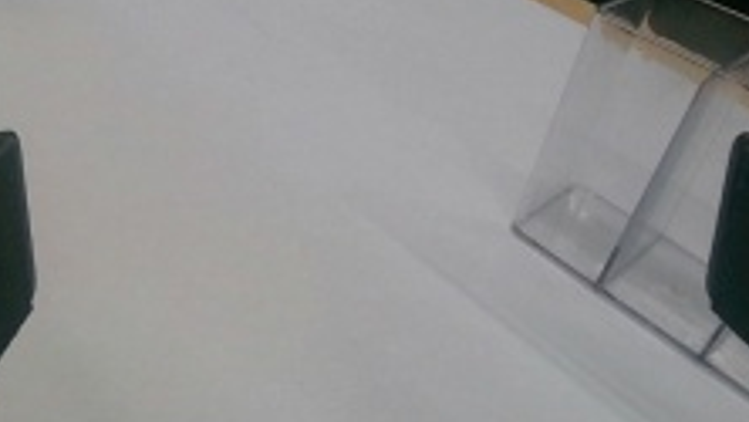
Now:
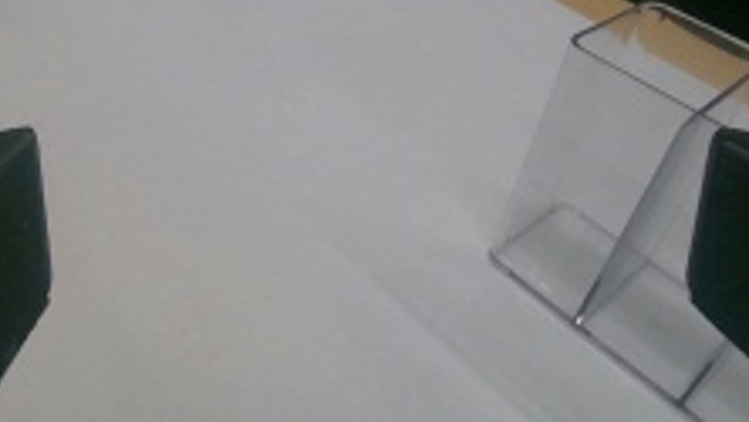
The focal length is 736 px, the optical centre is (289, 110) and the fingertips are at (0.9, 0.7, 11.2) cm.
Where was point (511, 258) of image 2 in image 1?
[532, 230]
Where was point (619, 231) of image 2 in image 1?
[631, 209]
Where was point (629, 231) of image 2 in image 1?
[641, 209]
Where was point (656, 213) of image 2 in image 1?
[665, 193]
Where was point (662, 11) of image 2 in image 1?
out of view
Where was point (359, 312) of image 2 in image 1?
[391, 273]
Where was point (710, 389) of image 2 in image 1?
[727, 345]
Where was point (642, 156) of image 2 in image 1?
[650, 145]
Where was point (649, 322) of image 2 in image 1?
[666, 287]
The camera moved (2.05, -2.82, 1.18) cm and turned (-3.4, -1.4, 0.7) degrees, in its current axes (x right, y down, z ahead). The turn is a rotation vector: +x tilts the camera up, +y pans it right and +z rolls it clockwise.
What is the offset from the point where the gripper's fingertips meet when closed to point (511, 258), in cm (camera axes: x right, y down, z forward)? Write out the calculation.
Match in image 1: (532, 230)
Lens distortion: small
Corrected for the turn = (532, 230) rotated by (3.4, 1.4, -0.7) degrees = (551, 183)
Parallax in y = 183 − 258 = -75 px
Pixels from centre = 183 − 110 = 73 px
Depth = (focal length × move down − pixels from centre × move ahead) ÷ parallax = (736 × (-2.82) − 73 × 1.18) ÷ (-75) = (-2075.52 − 86.14) ÷ (-75) = -2161.66 ÷ (-75) = 28.8 cm
Right of the camera = (x − centre x) × depth ÷ focal length = (511 − 289) × 28.8 ÷ 736 = 8.7 cm
Down from the camera = (y − centre y) × depth ÷ focal length = (258 − 110) × 28.8 ÷ 736 = 5.8 cm
From the fingertips = (right, down, depth) − fingertips = (8.7, 5.8, 28.8) − (0.9, 0.7, 11.2) = (7.8, 5.1, 17.6) cm
Would closing now pinch that exact spot? no
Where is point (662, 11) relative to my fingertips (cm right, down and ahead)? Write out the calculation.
Match in image 1: out of view, so can't triangulate
Depth ≈ 25.9 cm
Right of the camera ≈ 13.3 cm
Down from the camera ≈ -3.5 cm
From the fingertips = (right, down, depth) − fingertips = (13.3, -3.5, 25.9) − (0.9, 0.7, 11.2) = (12.4, -4.2, 14.7) cm
Would closing now pinch that exact spot? no
